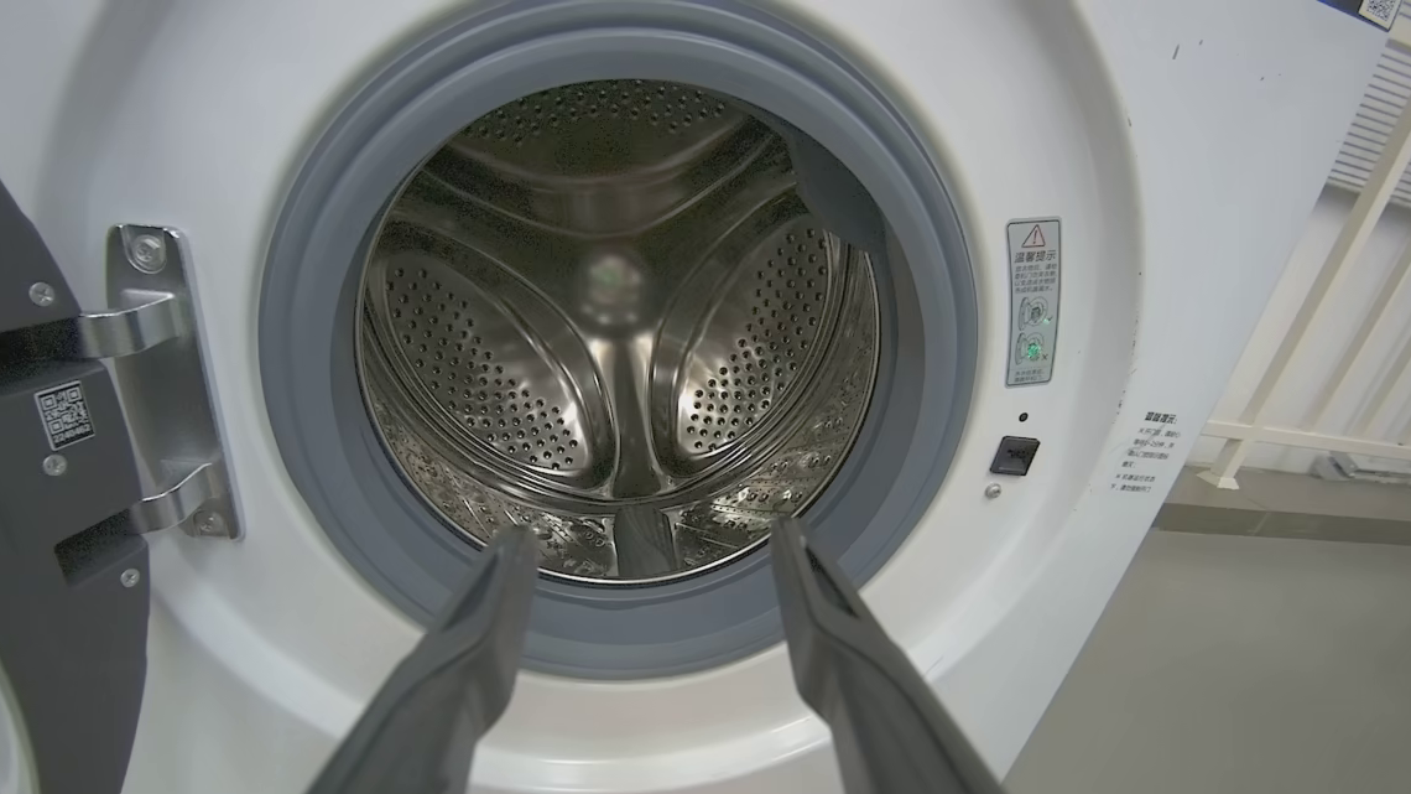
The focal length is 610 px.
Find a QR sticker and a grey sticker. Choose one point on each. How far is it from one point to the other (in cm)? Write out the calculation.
QR sticker: pixel (63, 415), depth ≈ 19.9 cm
Grey sticker: pixel (1031, 301), depth ≈ 29.0 cm
Offset across the image ≈ 38.9 cm
Depth offset = 29.0 - 19.9 = 9.1 cm
Straight-line distance = sqrt(offset across the image^2 + depth offset^2) = sqrt(38.9^2 + 9.1^2) = 40.0 cm
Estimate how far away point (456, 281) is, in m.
0.580
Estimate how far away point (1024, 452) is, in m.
0.325
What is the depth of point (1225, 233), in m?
0.266
